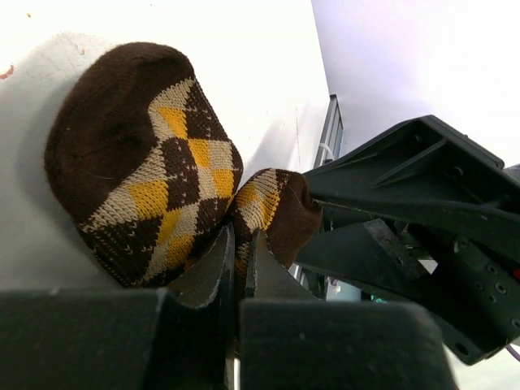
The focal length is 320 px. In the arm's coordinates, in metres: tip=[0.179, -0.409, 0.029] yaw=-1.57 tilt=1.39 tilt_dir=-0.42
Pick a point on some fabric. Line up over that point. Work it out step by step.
Fabric: pixel (143, 162)
Where the gripper would land: (246, 234)
Error right in the image ≈ -0.060 m
Error up in the image ≈ 0.017 m
Image right, in the arm's axes = (cos(yaw), sin(yaw)) = (cos(-1.57), sin(-1.57)) = (0.001, -1.000)
Image up, in the arm's axes = (-sin(yaw), cos(yaw)) = (1.000, 0.001)
Move = error right × image right + error up × image up = -0.060 × (0.001, -1.000) + 0.017 × (1.000, 0.001) = (0.017, 0.060) m
Goal = tip + move = (0.179, -0.409) + (0.017, 0.060) = (0.196, -0.349) m
Length of the move = √(0.017² + 0.060²) = 0.062 m
Lined up already (within 0.02 m)? 0.062 ≥ 0.02, so no
